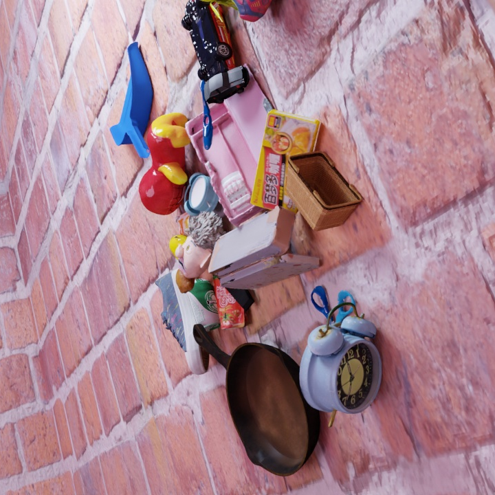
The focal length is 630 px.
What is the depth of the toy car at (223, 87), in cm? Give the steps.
Edges: (204, 96), (249, 73)
Actual size across the view ≈ 8.6 cm
Size in the image = sqrt((249 - 204)^2 + (96 - 73)^2) = 51 px
Depth = focal length * actual size / size in the image = 630 * 8.6 / 51 = 106.2 cm
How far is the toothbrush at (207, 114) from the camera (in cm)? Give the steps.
Edges: (205, 80), (208, 149)
Actual size across the view ≈ 12.1 cm
Size in the image = sqrt((208 - 205)^2 + (149 - 80)^2) = 69 px
Depth = focal length * actual size / size in the image = 630 * 12.1 / 69 = 110.5 cm
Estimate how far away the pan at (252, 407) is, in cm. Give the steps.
Edges: (203, 325), (270, 472)
Actual size across the view ≈ 28.8 cm
Size in the image = sqrt((270 - 203)^2 + (472 - 325)^2) = 162 px
Depth = focal length * actual size / size in the image = 630 * 28.8 / 162 = 112.0 cm
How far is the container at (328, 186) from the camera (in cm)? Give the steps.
Edges: (289, 156), (343, 224)
Actual size across the view ≈ 12.3 cm
Size in the image = sqrt((343 - 289)^2 + (224 - 156)^2) = 87 px
Depth = focal length * actual size / size in the image = 630 * 12.3 / 87 = 89.1 cm
